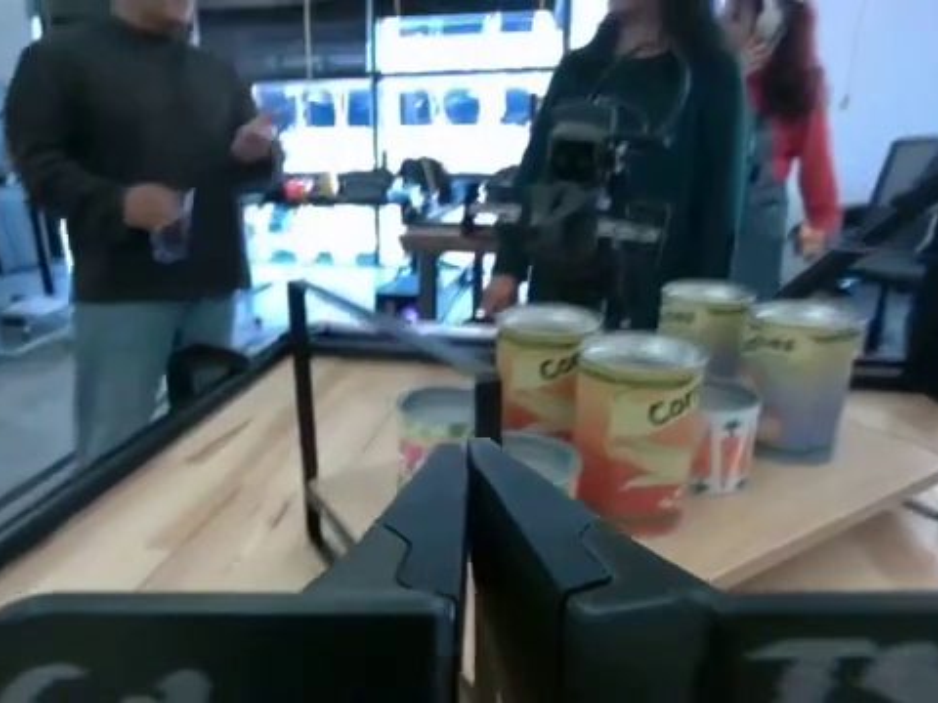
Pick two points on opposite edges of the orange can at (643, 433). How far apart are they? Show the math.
True size: about 6.6 cm
Edge pixels: (575, 429), (700, 437)
Apparent size = sqrt((700 - 575)^2 + (437 - 429)^2) = 125 px
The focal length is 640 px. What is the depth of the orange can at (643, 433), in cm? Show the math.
Distance from the camera = focal length * true size / apparent size = 640 * 6.6 / 125 = 33.8 cm
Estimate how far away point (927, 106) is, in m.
3.164
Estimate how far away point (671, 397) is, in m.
0.325
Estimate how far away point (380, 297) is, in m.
2.702
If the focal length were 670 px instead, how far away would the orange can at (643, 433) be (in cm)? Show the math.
Distance from the camera = focal length * true size / apparent size = 670 * 6.6 / 125 = 35.4 cm
